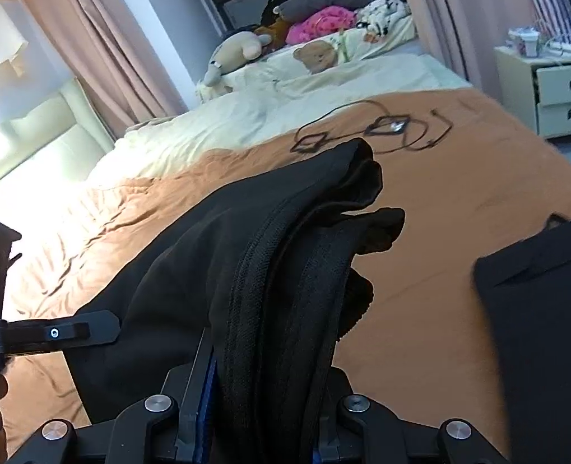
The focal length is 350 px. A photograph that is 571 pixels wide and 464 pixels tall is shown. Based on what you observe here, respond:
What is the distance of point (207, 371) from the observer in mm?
87

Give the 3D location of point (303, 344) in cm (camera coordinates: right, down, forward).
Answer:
(0.5, 2.8, 8.5)

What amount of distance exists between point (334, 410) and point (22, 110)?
1968 millimetres

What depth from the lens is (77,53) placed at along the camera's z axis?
4.894ft

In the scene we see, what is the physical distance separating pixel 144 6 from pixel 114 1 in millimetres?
164

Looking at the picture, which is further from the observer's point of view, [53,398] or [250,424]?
[53,398]

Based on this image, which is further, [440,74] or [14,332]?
[440,74]

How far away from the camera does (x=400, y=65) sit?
3.976ft

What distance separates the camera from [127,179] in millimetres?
1189

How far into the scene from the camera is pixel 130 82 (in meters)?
1.57

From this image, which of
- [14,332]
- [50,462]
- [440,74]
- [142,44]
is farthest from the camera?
[142,44]

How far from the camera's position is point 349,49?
1432mm

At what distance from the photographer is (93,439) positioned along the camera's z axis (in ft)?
0.20

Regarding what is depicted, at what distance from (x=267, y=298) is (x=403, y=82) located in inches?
46.42

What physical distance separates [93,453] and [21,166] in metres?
1.76

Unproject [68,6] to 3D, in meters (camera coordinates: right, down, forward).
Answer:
(-1.139, -1.251, 1.342)

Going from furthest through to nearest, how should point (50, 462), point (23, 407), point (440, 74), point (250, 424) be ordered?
point (440, 74), point (23, 407), point (250, 424), point (50, 462)

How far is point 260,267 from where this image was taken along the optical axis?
89 mm

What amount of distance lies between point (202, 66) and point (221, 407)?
6.607ft

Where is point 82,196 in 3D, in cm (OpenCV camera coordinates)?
(-76.9, -14.3, 118.1)

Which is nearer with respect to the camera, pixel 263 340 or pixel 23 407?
pixel 263 340

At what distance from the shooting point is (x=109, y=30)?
140.3 cm

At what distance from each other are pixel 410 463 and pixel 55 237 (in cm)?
125.6
